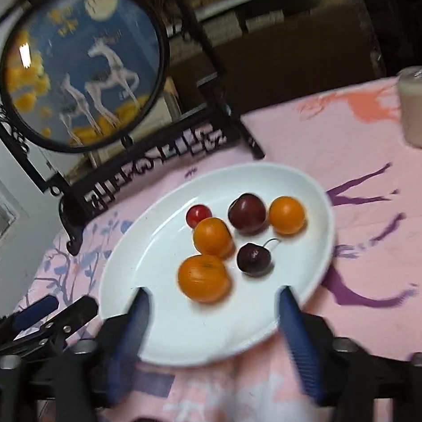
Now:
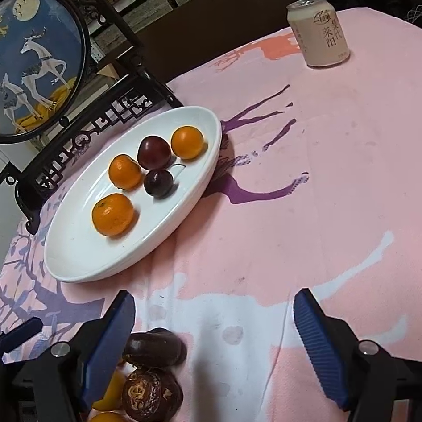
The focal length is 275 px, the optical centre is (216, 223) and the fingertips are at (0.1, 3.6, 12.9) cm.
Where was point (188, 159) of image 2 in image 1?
[286, 234]
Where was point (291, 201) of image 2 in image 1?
[401, 315]
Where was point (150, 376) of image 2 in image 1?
out of view
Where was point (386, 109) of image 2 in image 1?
out of view
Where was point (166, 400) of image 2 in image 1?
out of view
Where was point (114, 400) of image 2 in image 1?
out of view
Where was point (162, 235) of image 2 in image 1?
[267, 333]
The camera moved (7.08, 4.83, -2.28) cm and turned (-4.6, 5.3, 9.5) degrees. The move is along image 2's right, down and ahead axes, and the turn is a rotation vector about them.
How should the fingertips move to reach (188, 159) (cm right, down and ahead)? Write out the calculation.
In image 1: (286, 234)
Lens distortion: small
With the camera's turn undone = (286, 234) rotated by (4.6, -5.3, -9.5) degrees = (259, 203)
Parallax in x = 259 - 188 = 71 px
Pixels from centre = 259 - 216 = 43 px
Depth = (focal length * move right - pixels from centre * move ahead) / parallax = (275 * 7.08 - 43 * (-2.28)) / 71 = (1947 - (-98.04)) / 71 = 2045.04 / 71 = 28.8 cm
Right of the camera: about -2.9 cm
Down from the camera: about -6.9 cm
From the fingertips = (right, down, depth) - fingertips = (-2.9, -6.9, 28.8) - (0.1, 3.6, 12.9) = (-3.0, -10.5, 15.9) cm
Is that point where the fingertips would close? no
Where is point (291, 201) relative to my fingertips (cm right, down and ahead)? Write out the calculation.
In image 1: (401, 315)
Lens distortion: too large to triangulate
Depth by eye: about 19.7 cm
Right of the camera = (x - centre x) * depth / focal length = (291 - 216) * 19.7 / 275 = 5.4 cm
Down from the camera = (y - centre y) * depth / focal length = (201 - 223) * 19.7 / 275 = -1.6 cm
From the fingertips = (right, down, depth) - fingertips = (5.4, -1.6, 19.7) - (0.1, 3.6, 12.9) = (5.3, -5.2, 6.8) cm
Is that point where the fingertips would close? no
